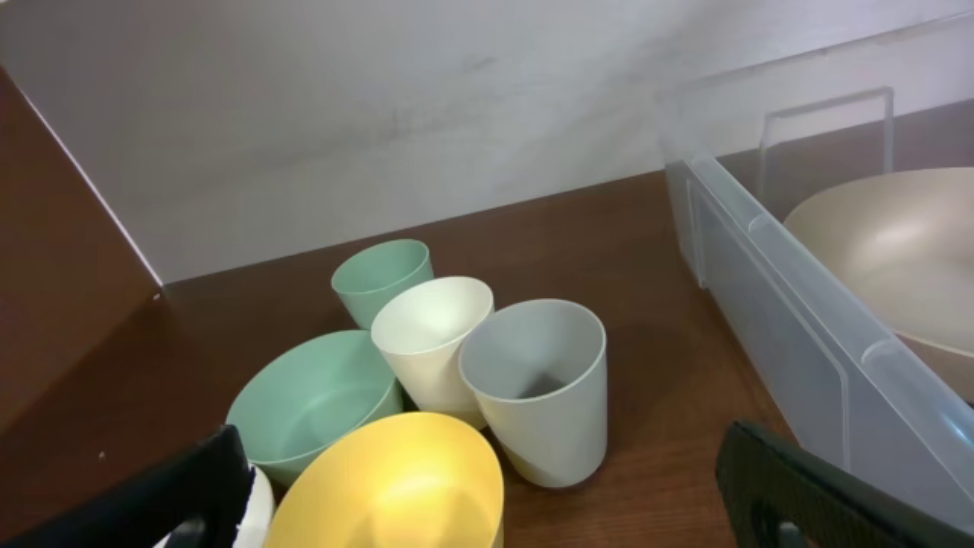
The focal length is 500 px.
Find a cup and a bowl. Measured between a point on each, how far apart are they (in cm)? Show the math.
Cup: at (533, 355), depth ≈ 29.4 cm
Bowl: at (401, 489), depth ≈ 29.1 cm
Gap across the image ≈ 11.1 cm
Depth gap = 29.4 − 29.1 = 0.3 cm
Straight-line distance = √(gap across the image² + depth gap²) = √(11.1² + 0.3²) = 11.1 cm
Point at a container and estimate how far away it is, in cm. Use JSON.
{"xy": [830, 116], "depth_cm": 40.2}
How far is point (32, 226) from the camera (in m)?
0.56
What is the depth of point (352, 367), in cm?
38.3
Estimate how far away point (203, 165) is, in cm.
61.9
